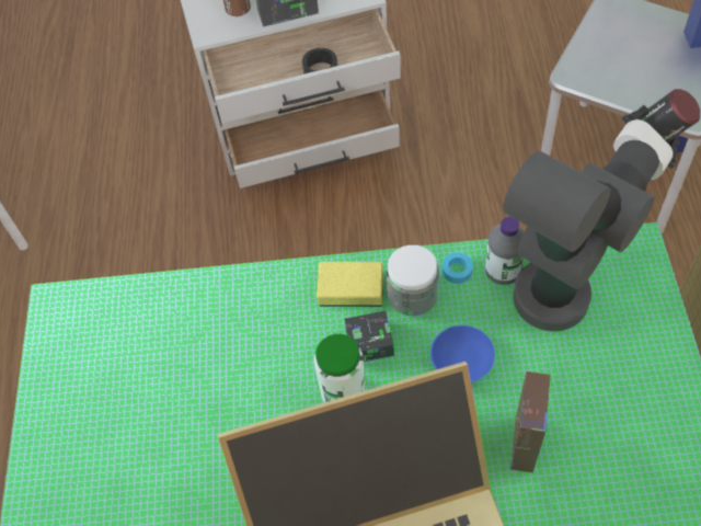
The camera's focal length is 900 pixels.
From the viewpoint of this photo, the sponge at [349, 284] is 5 feet away.
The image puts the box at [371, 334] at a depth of 5 feet.
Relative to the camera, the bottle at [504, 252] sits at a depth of 5 feet.
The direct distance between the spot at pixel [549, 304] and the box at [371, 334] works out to 1 foot.
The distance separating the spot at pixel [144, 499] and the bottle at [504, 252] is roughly 2 feet.
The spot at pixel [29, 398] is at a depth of 5 feet.
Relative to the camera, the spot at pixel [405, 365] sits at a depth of 5 feet.
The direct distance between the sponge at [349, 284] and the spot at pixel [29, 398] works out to 2 feet.
